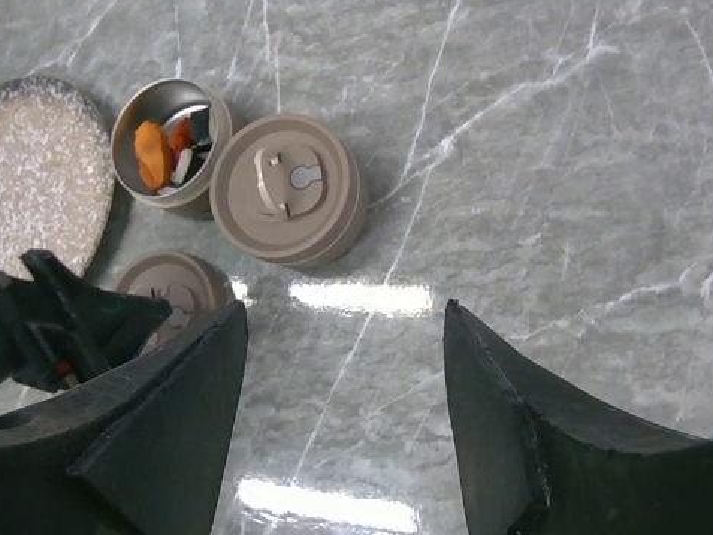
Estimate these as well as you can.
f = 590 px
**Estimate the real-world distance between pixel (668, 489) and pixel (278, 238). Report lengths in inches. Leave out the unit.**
16.3

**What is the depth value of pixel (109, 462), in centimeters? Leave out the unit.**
7.3

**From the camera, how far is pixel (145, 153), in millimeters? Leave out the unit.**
512

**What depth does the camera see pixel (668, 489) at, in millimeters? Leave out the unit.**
45

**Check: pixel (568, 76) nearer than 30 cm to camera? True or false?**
false

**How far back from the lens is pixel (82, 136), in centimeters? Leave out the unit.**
58.7

